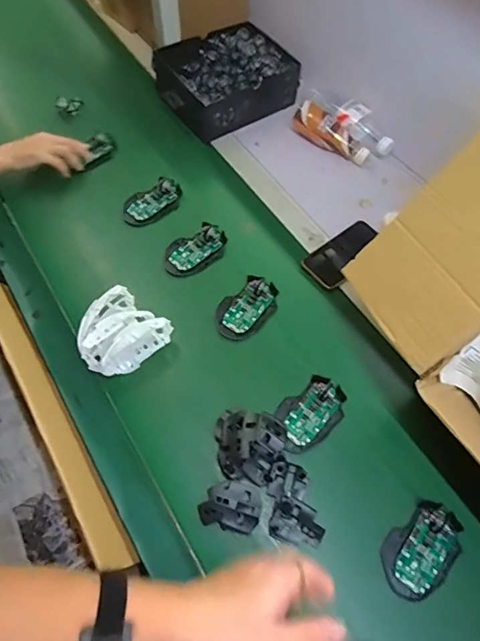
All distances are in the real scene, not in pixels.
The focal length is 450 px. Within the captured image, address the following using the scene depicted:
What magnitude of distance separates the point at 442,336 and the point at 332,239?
333 millimetres

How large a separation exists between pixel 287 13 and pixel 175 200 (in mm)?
512

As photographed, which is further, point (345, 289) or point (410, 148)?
point (410, 148)

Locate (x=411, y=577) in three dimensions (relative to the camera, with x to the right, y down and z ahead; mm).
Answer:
(203, 305, 537)

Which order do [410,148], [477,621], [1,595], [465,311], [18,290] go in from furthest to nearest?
[410,148] > [18,290] > [477,621] > [465,311] > [1,595]

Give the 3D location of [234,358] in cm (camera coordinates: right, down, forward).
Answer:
(-1.0, 6.7, 78.7)

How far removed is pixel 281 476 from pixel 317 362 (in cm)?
20.9

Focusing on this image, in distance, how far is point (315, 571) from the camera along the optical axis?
0.409 meters

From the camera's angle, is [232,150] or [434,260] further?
[232,150]

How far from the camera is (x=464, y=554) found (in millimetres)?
553

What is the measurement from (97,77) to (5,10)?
32.3 cm

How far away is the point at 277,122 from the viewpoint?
3.014ft

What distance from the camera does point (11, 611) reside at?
0.306 meters

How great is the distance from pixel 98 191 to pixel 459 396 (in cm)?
69.5

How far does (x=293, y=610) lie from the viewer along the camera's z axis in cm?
37.2

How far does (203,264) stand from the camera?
75.8 cm

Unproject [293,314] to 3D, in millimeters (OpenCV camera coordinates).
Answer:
(90, -11, 771)

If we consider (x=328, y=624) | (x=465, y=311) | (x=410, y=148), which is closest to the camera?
(x=328, y=624)

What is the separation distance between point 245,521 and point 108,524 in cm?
16.9

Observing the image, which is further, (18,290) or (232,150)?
(232,150)

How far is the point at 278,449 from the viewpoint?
1.928 feet

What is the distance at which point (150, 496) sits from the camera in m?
0.595

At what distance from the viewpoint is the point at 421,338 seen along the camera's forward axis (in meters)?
0.509
